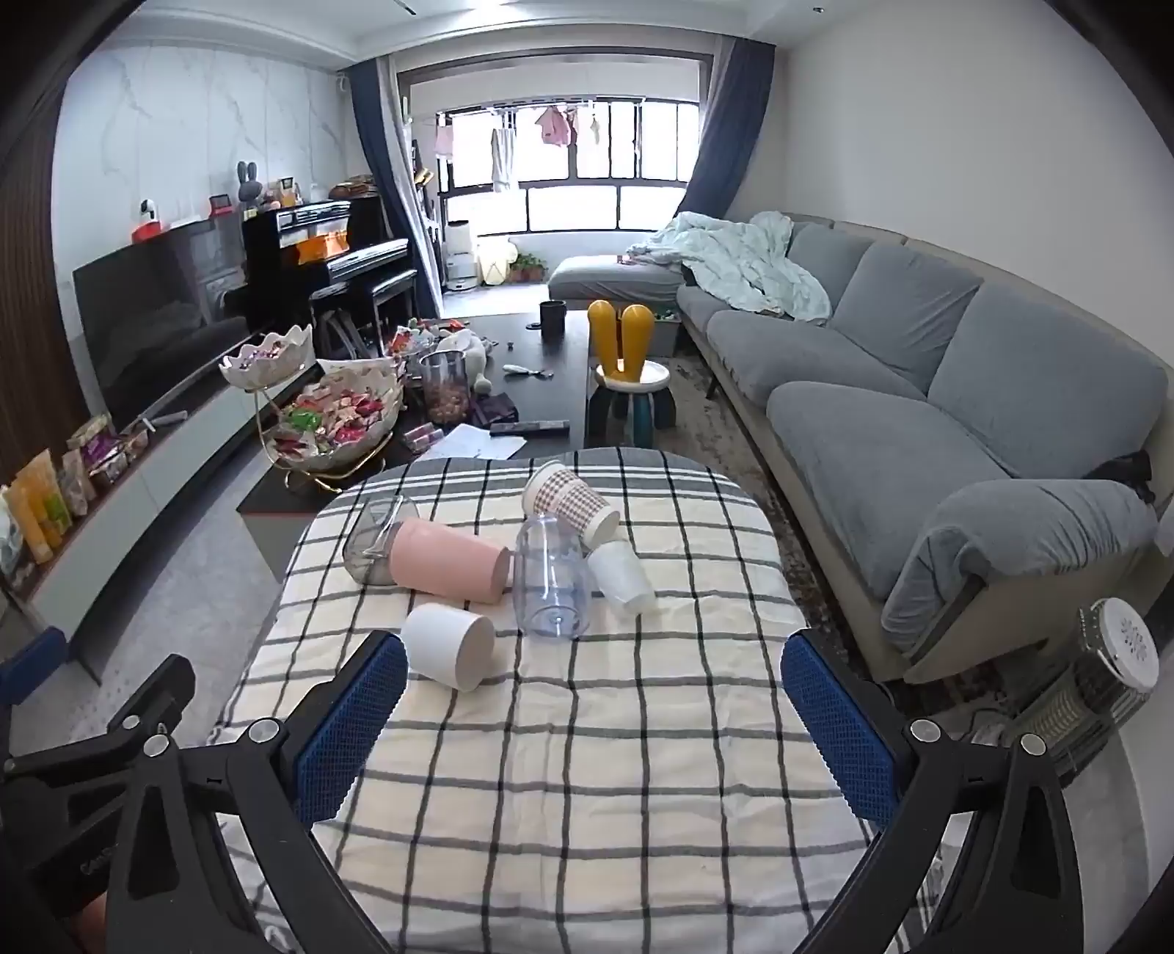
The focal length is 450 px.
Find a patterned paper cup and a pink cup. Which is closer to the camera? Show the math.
Patterned paper cup: pixel (556, 492), depth: about 48.2 cm
Pink cup: pixel (434, 558), depth: about 41.2 cm
Compare the depths: 41.2 < 48.2
Closer to the camera: pink cup
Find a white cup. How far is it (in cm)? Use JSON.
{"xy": [446, 641], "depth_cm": 33.0}
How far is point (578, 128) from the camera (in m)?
2.975
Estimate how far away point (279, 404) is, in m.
1.805
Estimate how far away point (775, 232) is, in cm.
214.4
